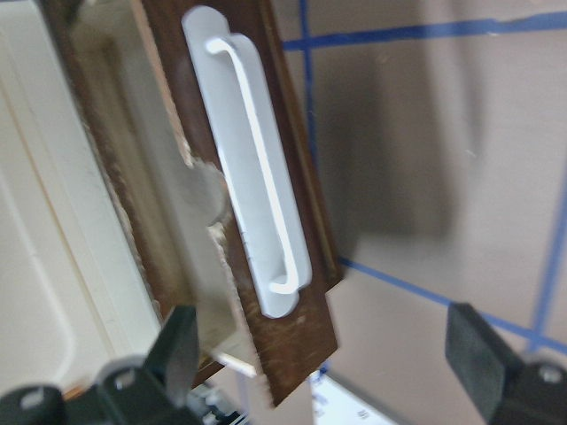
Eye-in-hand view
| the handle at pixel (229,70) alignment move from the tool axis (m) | 0.051 to the left, 0.102 up |
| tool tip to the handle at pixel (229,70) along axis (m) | 0.114 |
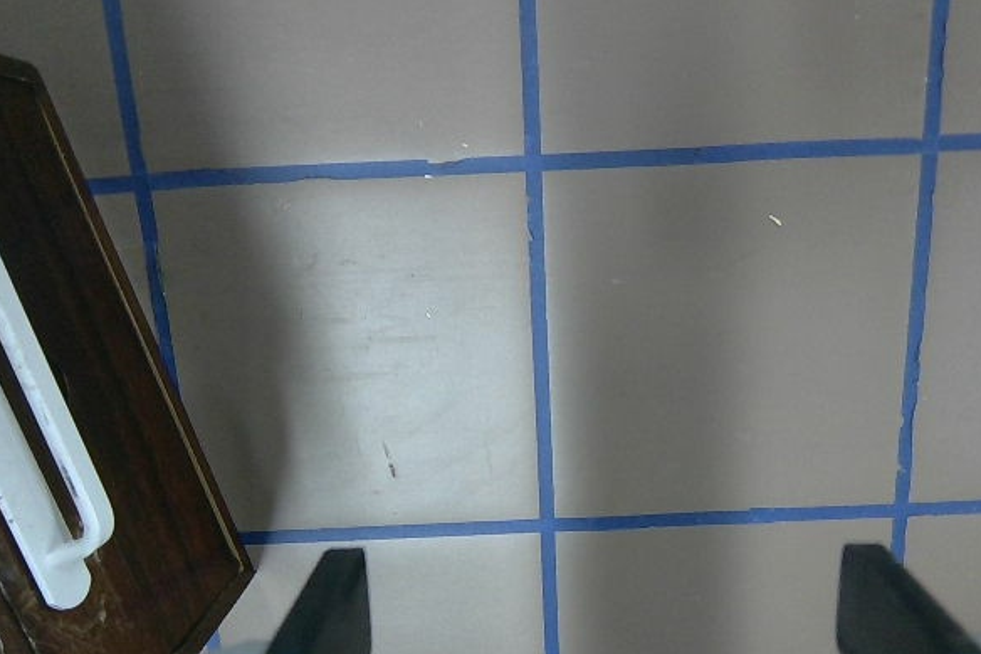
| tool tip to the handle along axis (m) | 0.169 |
